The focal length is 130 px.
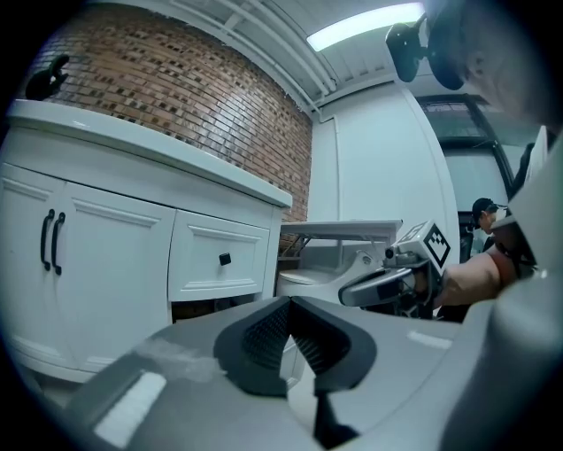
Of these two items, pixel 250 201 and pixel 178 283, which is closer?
pixel 178 283

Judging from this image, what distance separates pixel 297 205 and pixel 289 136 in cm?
72.2

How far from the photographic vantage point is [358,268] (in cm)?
60.5

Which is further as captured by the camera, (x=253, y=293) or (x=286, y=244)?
(x=286, y=244)

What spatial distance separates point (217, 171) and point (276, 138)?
41.10 inches

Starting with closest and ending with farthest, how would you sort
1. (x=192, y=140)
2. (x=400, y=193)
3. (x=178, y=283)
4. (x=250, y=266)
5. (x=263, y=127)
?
1. (x=178, y=283)
2. (x=250, y=266)
3. (x=192, y=140)
4. (x=400, y=193)
5. (x=263, y=127)

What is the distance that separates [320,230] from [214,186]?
573mm

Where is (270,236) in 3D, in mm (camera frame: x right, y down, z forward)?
(-39, 38, 469)

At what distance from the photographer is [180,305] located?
1.888 feet

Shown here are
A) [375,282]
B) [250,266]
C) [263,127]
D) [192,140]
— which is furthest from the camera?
[263,127]

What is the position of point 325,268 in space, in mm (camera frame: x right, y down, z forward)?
(368, 359, 1066)

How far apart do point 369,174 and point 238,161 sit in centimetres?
109.8

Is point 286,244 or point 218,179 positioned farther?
point 286,244

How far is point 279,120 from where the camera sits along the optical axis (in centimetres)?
112.8

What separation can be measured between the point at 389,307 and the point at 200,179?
47.2 cm

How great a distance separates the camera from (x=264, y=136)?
1009 millimetres

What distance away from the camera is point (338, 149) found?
125.0 cm

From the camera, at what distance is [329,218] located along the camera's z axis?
1221mm

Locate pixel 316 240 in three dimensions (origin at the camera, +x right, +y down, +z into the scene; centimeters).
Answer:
(32.3, 13.9, 120.6)

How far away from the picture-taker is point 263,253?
44.7 centimetres

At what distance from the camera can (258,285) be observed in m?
0.429

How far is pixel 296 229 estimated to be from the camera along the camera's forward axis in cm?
78.1

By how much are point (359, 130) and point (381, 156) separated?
41.7 centimetres
